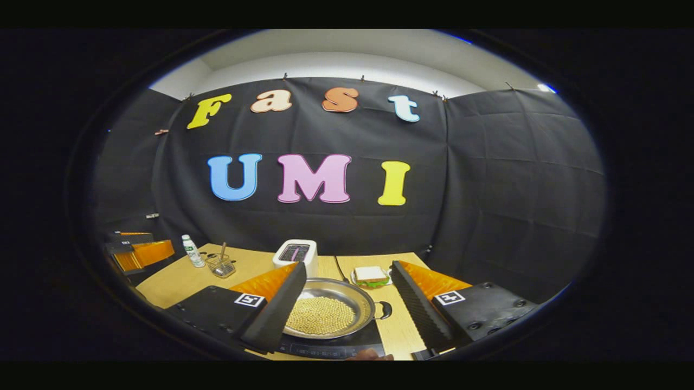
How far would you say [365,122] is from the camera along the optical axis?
0.76 meters

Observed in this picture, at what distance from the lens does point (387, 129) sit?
0.78 meters

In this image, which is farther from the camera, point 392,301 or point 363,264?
point 363,264

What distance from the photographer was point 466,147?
2.357 feet

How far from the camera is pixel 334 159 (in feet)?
2.57

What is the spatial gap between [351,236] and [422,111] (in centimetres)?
98.8

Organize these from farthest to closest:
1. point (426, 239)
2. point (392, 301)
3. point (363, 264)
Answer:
point (426, 239) → point (363, 264) → point (392, 301)

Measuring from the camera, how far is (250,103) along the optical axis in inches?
22.96

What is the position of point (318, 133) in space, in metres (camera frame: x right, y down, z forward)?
(-0.146, -0.431, 0.747)

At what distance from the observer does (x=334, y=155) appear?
777 millimetres

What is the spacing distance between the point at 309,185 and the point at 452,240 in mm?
948

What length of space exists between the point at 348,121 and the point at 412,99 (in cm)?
49.9

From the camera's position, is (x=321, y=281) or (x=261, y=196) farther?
(x=261, y=196)

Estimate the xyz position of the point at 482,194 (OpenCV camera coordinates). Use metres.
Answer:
(0.785, -0.087, 0.681)

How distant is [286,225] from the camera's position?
834 mm

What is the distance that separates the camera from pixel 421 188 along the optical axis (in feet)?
2.91

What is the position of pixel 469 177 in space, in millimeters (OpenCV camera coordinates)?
(731, -208, 748)

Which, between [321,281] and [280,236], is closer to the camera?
[321,281]

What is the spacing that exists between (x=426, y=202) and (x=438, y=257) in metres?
0.45

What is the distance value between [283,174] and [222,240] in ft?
2.05

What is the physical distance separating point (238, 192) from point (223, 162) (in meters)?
0.23

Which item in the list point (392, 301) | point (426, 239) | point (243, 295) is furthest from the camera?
point (426, 239)

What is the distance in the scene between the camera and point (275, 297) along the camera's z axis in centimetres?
7.8
